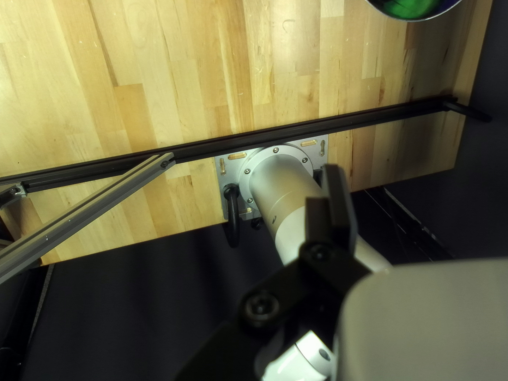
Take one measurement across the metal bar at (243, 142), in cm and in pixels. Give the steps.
Real size ≈ 64.7 cm
Endpoints: (22, 183), (446, 105)
Apparent size = √((446 − 22)² + (183 − 105)²) = 431 px
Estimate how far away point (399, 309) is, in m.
0.07
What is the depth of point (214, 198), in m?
0.60
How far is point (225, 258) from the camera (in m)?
0.85
